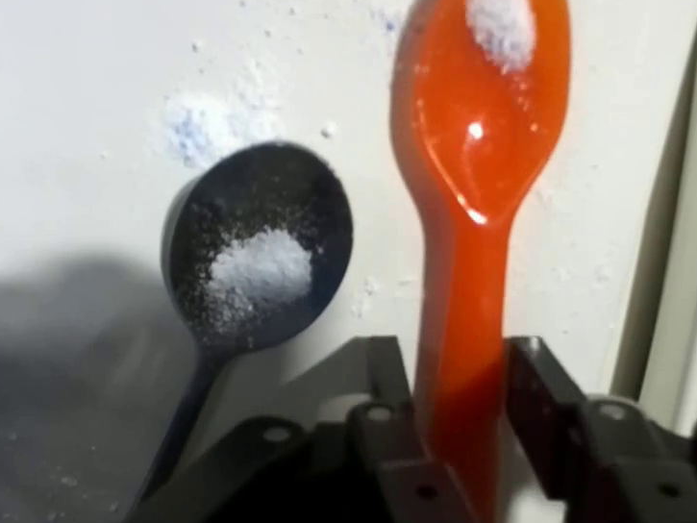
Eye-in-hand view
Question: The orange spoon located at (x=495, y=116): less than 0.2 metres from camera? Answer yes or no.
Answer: Yes.

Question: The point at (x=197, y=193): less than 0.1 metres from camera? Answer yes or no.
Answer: No.

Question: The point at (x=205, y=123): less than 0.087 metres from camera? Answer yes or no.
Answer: No.

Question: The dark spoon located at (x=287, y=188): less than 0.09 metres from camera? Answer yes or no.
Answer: No.

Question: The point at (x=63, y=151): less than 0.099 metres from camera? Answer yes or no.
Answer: No.

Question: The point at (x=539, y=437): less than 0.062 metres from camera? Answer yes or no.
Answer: No.

